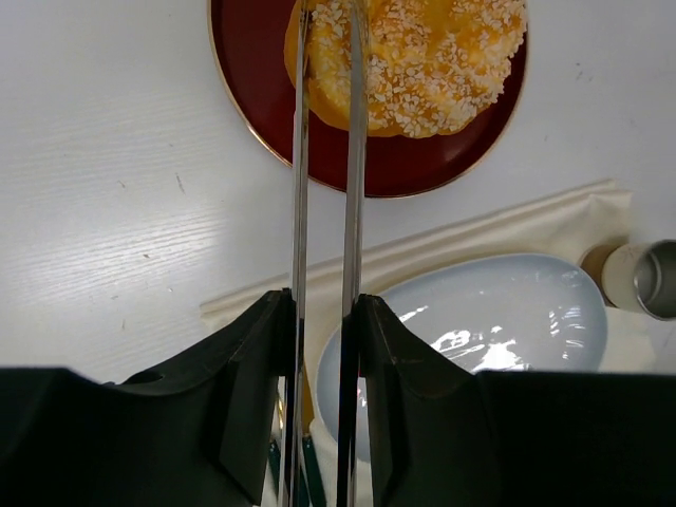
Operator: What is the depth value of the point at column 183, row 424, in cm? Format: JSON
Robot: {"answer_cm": 6.0}
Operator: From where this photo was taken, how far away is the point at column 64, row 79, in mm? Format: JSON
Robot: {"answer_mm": 333}
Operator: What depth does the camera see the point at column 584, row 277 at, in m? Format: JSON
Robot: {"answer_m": 0.424}
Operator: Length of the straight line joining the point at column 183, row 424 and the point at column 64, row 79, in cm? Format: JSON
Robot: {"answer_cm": 37.8}
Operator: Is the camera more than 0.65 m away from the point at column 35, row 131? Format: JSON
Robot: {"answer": false}
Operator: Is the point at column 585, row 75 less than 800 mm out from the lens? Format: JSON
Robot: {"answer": true}
